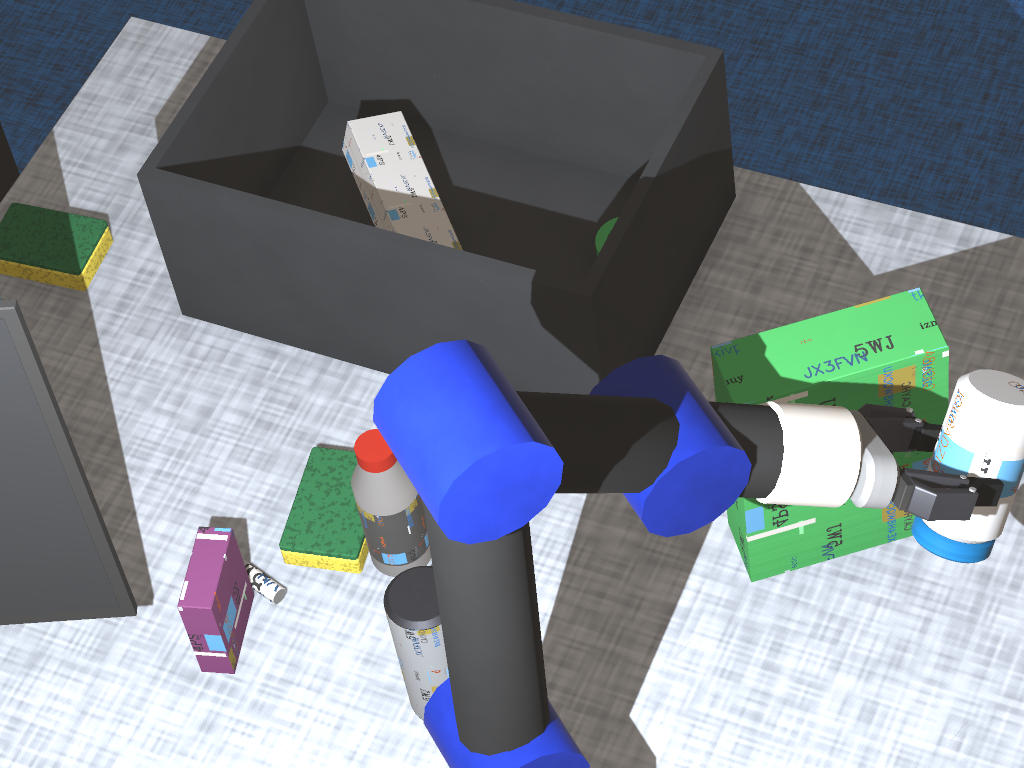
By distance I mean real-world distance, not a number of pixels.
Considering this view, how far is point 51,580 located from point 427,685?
274mm

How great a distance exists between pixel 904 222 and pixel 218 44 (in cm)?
63.5

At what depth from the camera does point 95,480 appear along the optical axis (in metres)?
2.252

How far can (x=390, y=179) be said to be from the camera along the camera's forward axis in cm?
232.0

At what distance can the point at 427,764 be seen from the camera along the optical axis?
81.04 inches

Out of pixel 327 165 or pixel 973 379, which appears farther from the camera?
pixel 327 165

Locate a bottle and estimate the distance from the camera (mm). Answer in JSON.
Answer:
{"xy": [388, 507], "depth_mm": 2091}

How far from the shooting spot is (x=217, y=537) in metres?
2.094

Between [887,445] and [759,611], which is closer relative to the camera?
[887,445]

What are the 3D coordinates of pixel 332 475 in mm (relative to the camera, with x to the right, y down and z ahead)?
(-136, 70, 2196)

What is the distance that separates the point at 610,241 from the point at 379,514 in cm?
26.1

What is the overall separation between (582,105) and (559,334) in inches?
10.58

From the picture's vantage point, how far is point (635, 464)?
1753 mm

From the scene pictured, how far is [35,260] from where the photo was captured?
93.13 inches

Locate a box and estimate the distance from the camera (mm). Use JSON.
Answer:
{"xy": [216, 600], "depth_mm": 2068}

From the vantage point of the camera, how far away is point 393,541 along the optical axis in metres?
2.124

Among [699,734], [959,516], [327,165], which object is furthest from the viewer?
[327,165]

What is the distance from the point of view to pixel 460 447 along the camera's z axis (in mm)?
1594

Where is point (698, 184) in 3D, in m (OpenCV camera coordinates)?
(0.145, -0.156, 2.253)
